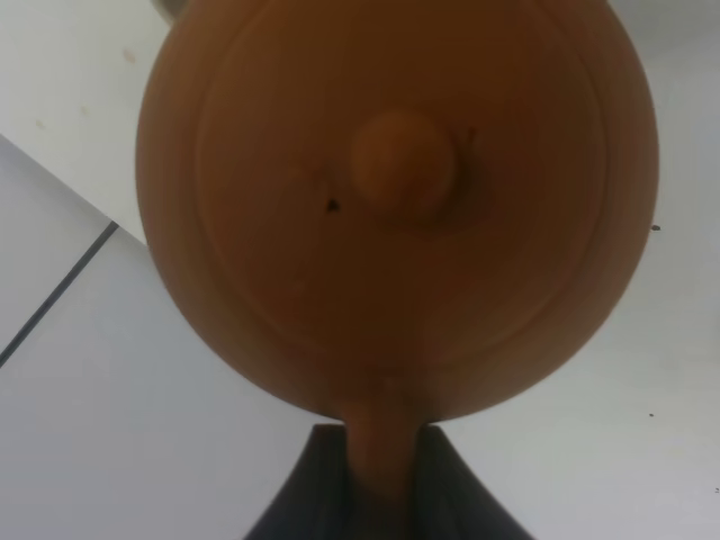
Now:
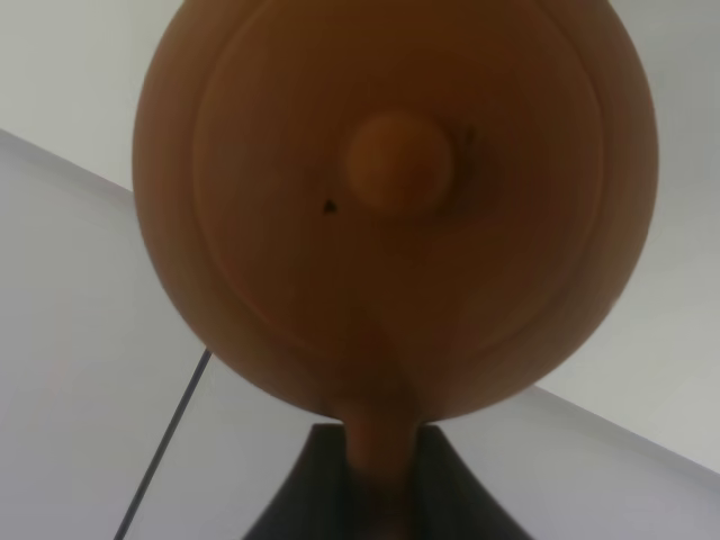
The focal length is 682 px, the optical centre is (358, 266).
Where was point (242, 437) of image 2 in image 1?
[51, 421]
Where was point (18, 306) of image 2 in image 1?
out of view
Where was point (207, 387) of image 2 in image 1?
[23, 360]
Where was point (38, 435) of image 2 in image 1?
out of view
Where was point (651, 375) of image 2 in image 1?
[475, 427]
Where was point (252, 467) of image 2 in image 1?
[55, 455]
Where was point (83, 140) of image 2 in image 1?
out of view
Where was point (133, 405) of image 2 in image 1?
out of view
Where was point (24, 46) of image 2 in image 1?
out of view
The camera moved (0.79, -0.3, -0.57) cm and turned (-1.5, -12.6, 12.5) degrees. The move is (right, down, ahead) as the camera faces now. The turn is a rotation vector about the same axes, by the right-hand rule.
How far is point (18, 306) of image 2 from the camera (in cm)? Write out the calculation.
Match in image 1: out of view, so can't triangulate
Depth ≈ 35.9 cm
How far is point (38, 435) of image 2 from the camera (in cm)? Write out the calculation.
Match in image 1: out of view, so can't triangulate
Depth ≈ 36.7 cm
